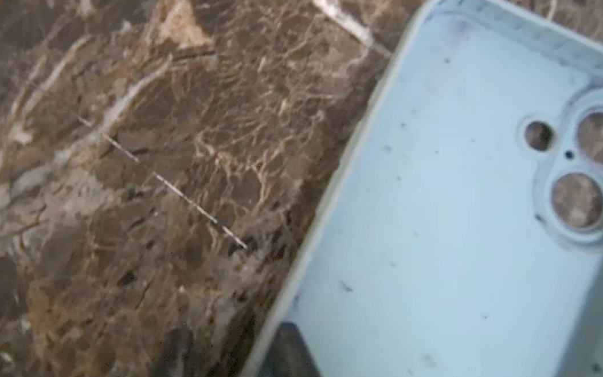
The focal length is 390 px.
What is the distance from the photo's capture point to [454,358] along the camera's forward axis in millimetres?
113

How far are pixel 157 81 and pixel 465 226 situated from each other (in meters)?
0.091

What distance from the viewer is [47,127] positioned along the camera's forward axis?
9.7 cm

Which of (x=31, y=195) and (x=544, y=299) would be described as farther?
(x=544, y=299)

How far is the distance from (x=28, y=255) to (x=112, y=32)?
0.062 metres

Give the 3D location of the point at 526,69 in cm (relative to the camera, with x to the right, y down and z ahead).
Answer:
(6.1, -3.2, 11.6)

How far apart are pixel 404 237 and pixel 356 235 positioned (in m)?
0.012

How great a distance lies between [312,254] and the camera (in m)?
0.105

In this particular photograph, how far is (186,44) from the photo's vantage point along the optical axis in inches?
4.05

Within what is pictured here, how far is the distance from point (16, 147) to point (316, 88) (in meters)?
0.086

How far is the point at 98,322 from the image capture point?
9.9 centimetres

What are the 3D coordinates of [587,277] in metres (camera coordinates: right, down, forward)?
(0.072, 0.020, 0.119)

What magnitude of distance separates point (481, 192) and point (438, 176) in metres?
0.012

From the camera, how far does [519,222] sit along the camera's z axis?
0.116 m

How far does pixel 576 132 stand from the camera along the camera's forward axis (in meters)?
0.118

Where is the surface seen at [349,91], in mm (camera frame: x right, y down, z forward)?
(13, -26, 110)

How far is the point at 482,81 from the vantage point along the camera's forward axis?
114 mm

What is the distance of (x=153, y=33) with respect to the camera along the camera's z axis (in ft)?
0.333

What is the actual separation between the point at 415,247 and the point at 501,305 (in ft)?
0.083
